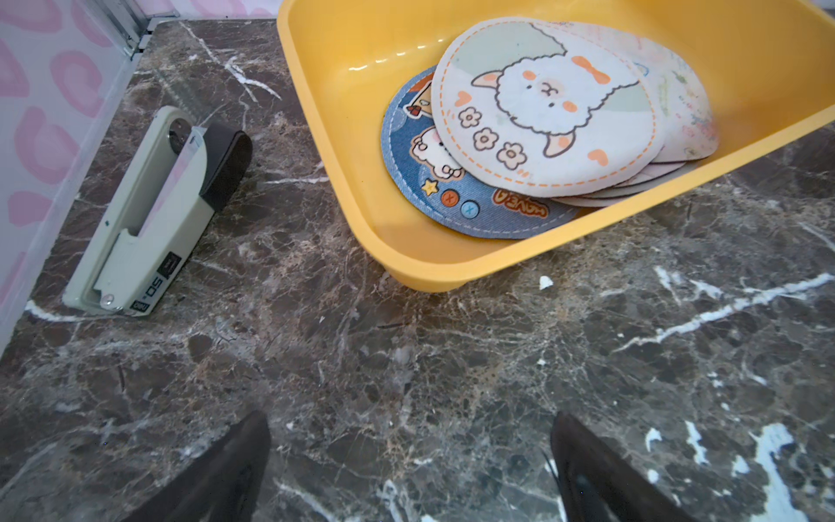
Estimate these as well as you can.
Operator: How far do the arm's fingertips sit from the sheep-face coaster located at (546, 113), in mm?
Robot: 228 millimetres.
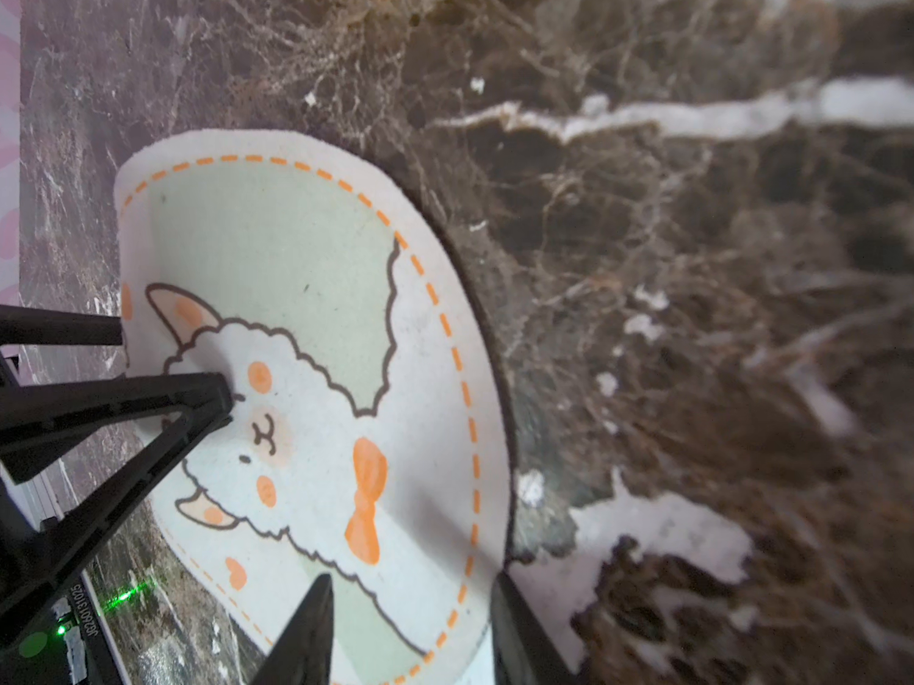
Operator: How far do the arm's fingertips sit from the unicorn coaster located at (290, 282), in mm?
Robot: 81 millimetres.
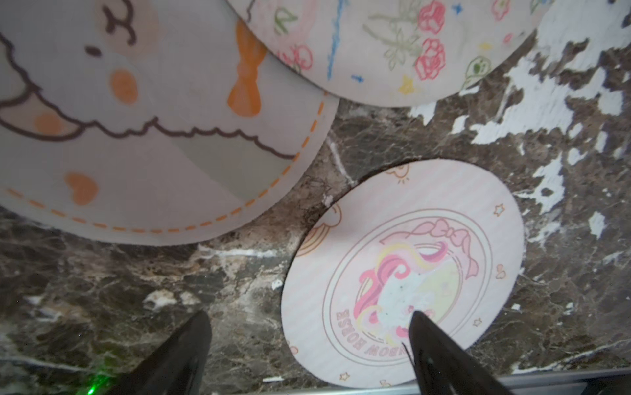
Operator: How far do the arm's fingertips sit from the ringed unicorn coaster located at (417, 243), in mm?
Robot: 85 millimetres.
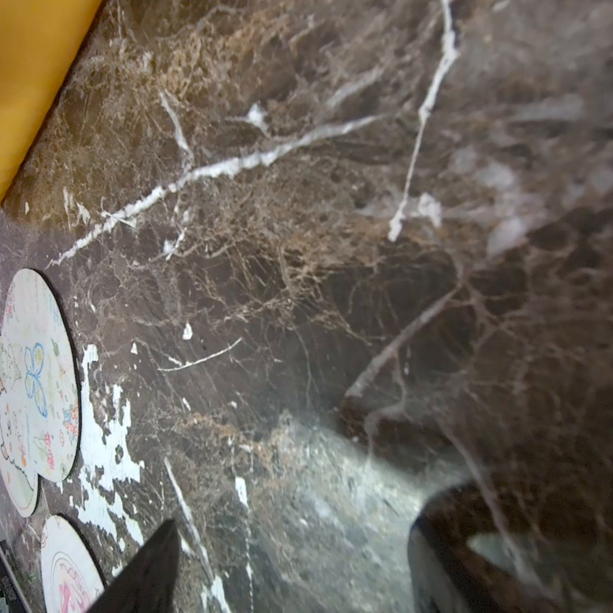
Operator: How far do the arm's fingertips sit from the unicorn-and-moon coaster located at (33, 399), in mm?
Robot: 309 millimetres.
